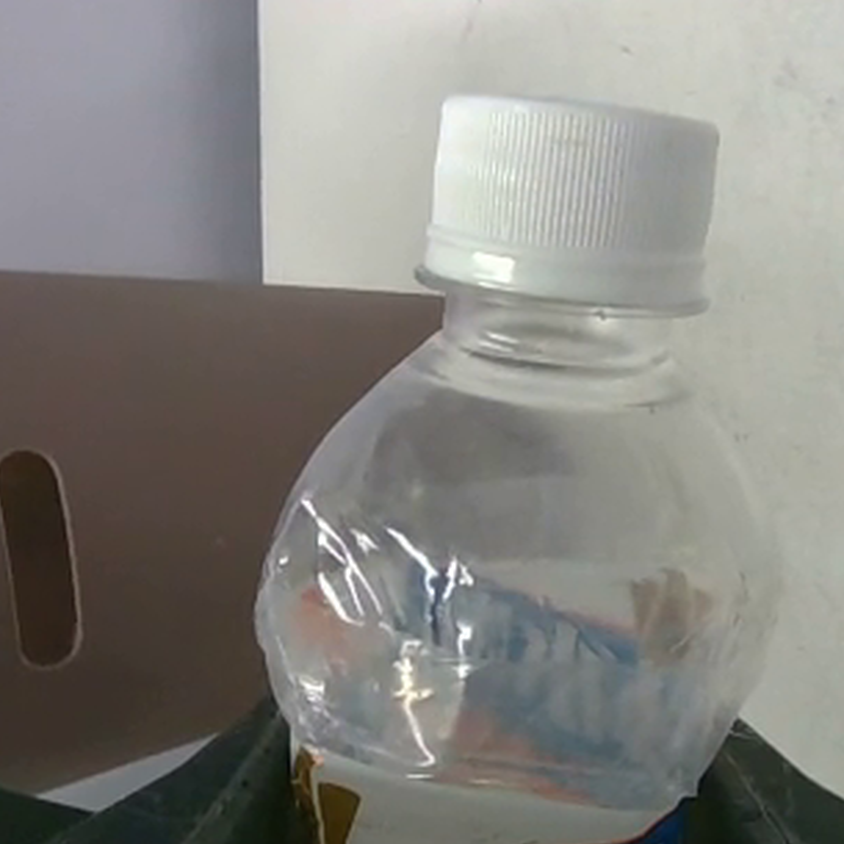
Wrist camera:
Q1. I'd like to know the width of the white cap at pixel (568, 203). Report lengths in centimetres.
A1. 2 cm

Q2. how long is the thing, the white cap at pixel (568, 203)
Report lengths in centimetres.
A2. 3 cm

